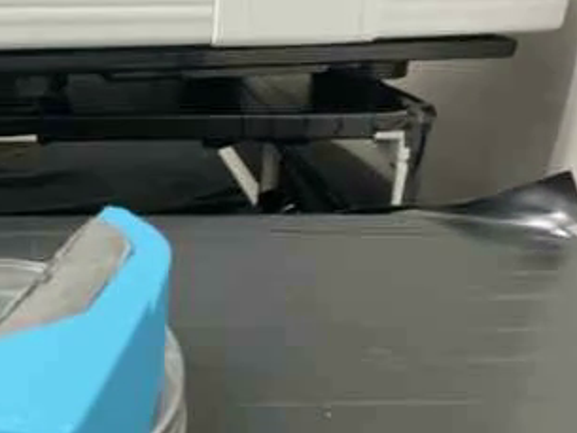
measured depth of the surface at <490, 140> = 0.61 meters
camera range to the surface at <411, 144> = 0.50 meters
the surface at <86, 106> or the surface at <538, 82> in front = the surface at <86, 106>
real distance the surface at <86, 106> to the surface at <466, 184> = 0.30 meters
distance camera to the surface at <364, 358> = 0.20 meters
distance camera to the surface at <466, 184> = 0.64 meters
